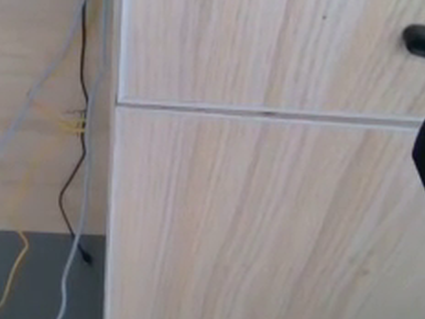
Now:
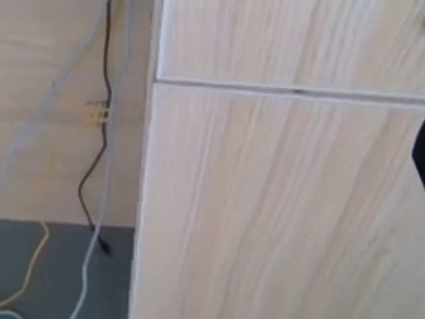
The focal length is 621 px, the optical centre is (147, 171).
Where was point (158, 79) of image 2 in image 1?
[120, 102]
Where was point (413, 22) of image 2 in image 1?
[386, 42]
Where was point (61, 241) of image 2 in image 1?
[41, 251]
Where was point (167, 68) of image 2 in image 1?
[129, 91]
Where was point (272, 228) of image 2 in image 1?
[246, 250]
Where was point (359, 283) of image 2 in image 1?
[339, 303]
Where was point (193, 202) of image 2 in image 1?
[164, 225]
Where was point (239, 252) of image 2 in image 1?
[213, 274]
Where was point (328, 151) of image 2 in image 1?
[302, 173]
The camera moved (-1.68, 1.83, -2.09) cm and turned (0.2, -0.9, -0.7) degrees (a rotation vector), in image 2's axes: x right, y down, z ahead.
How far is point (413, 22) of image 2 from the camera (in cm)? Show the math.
In image 1: (386, 42)
Lens distortion: small
Without the rotation = (386, 42) rotated by (-0.2, 0.9, 0.7) degrees = (399, 46)
Shift in y = 46 - 22 = 24 px
Pixels from centre = 46 - 171 = -125 px
Depth = (focal length * move down - pixels from centre * move ahead) / shift = (621 * 1.83 - (-125) * (-2.09)) / 24 = (1136.43 - 261.25) / 24 = 875.18 / 24 = 36.5 cm
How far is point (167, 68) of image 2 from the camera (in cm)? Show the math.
In image 1: (129, 91)
Lens distortion: small
Without the rotation = (129, 91) rotated by (-0.2, 0.9, 0.7) degrees = (140, 93)
Shift in x = 140 - 167 = -27 px
Pixels from centre = 140 - 147 = -7 px
Depth = (focal length * move right - pixels from centre * move ahead) / shift = (621 * (-1.68) - (-7) * (-2.09)) / (-27) = (-1043.28 - 14.63) / (-27) = -1057.91 / (-27) = 39.2 cm
